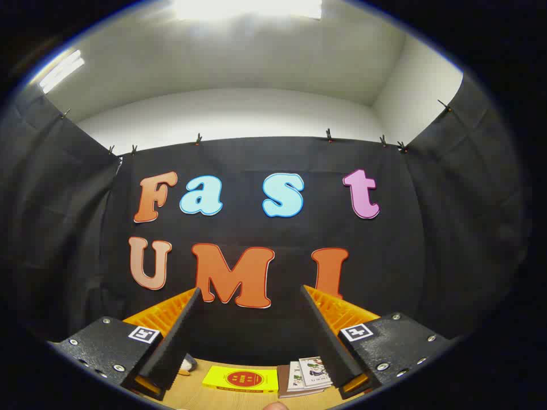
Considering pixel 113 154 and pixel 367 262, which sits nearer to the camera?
pixel 367 262

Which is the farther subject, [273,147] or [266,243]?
[273,147]

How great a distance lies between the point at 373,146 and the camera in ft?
3.116

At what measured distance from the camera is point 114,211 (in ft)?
2.968

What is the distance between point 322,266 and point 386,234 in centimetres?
34.4

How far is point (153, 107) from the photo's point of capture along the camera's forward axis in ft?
5.763

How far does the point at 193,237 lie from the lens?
2.604 ft

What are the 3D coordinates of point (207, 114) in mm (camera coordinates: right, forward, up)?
(-681, 1730, 1144)

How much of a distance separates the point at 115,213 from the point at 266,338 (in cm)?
120.4

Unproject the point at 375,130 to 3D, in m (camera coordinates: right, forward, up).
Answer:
(1.266, 1.869, 1.044)

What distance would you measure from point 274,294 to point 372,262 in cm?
44.3

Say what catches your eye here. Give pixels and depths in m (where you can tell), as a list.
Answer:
- wooden tabletop (222, 398)
- flat yellow card (240, 378)
- white wall (233, 114): 1.758 m
- bright ceiling lamp (245, 8)

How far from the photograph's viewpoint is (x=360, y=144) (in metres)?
0.956

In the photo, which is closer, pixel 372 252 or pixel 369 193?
pixel 372 252

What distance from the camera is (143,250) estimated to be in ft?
2.587

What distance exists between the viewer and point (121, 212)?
0.901 metres

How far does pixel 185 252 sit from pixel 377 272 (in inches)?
34.22

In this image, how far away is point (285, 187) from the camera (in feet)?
2.833
